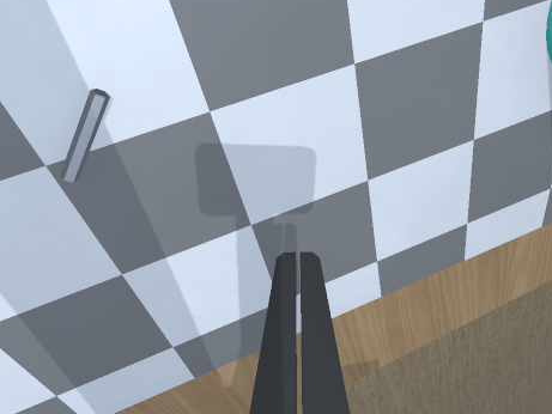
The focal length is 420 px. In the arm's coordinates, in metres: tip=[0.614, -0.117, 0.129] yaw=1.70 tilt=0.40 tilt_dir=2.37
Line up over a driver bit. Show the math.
Driver bit: pixel (84, 135)
Spot straight below the gripper: (240, 137)
Gap right in the picture ≈ -0.052 m
Gap up in the picture ≈ 0.012 m
Picture right, in the arm's axes = (cos(yaw), sin(yaw)) = (cos(1.70), sin(1.70)) = (-0.129, 0.992)
Picture up, in the arm's axes = (-sin(yaw), cos(yaw)) = (-0.992, -0.129)
Move = gap right × picture right + gap up × picture up = -0.052 × (-0.129, 0.992) + 0.012 × (-0.992, -0.129) = (-0.005, -0.053) m
Goal = tip + move = (0.614, -0.117) + (-0.005, -0.053) = (0.609, -0.170) m
Distance to move = √((-0.005)² + (-0.053)²) = 0.053 m
Lined up before moving (within 0.02 m)? 0.053 ≥ 0.02, so no
